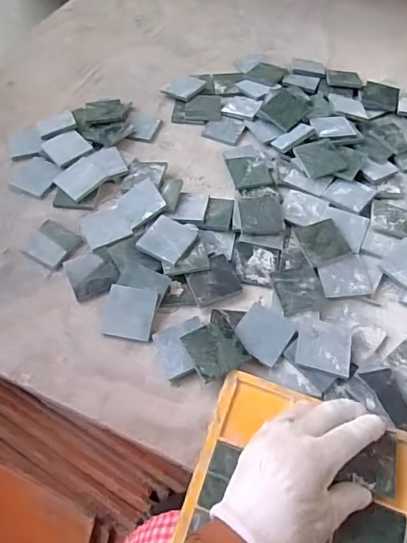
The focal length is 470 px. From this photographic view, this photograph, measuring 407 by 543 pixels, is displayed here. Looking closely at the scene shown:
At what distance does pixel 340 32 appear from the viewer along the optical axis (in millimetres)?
752

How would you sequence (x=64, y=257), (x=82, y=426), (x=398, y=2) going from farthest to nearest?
1. (x=398, y=2)
2. (x=82, y=426)
3. (x=64, y=257)

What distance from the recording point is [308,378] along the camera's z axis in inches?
17.46

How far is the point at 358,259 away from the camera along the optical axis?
1.658ft

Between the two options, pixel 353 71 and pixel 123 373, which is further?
pixel 353 71

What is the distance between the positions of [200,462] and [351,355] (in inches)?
6.48

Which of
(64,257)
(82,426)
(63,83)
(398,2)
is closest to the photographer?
(64,257)

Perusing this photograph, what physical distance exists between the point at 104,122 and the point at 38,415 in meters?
0.377

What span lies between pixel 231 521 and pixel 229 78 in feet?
1.855

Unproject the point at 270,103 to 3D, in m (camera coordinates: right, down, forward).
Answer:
(0.091, -0.228, 0.621)

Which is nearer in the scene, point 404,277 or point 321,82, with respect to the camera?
point 404,277

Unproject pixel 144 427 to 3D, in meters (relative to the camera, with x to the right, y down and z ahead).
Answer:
(-0.051, 0.134, 0.432)

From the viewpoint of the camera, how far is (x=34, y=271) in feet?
1.664

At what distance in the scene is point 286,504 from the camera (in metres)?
0.338

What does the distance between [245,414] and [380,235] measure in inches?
9.59

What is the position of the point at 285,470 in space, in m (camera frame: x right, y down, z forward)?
(0.058, 0.138, 0.350)

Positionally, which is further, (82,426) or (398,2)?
(398,2)

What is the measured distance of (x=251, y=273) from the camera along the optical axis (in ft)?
1.662

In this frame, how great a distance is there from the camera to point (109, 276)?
0.499 meters

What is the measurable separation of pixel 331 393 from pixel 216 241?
19.3 centimetres

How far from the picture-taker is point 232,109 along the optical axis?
25.18 inches

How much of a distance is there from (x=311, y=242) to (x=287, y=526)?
0.900 ft

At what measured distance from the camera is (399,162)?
23.27 inches
